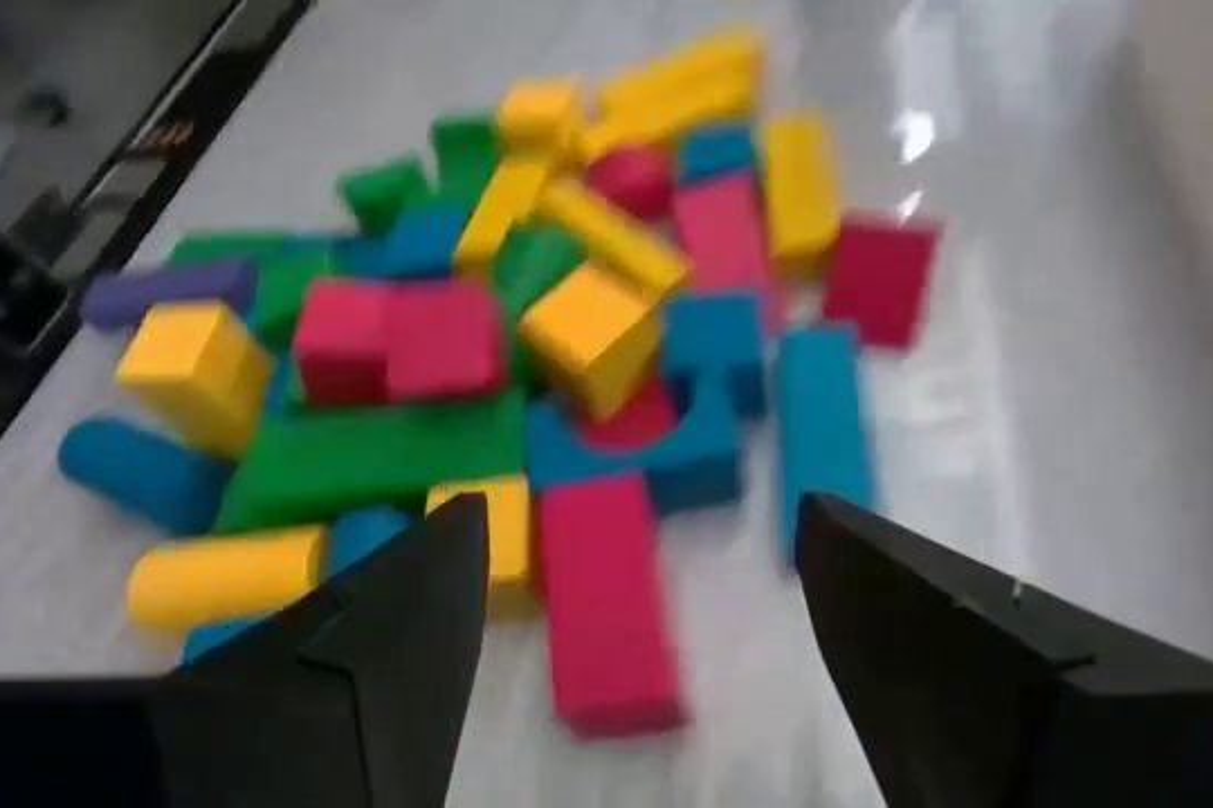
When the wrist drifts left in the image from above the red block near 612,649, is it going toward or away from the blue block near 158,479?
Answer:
toward
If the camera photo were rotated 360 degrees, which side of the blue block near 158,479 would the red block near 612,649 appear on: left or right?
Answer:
right
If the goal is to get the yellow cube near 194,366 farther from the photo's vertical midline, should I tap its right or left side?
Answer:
right
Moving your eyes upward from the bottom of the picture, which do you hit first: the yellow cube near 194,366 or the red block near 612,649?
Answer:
the red block
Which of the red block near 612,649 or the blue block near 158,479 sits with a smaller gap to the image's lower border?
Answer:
the red block
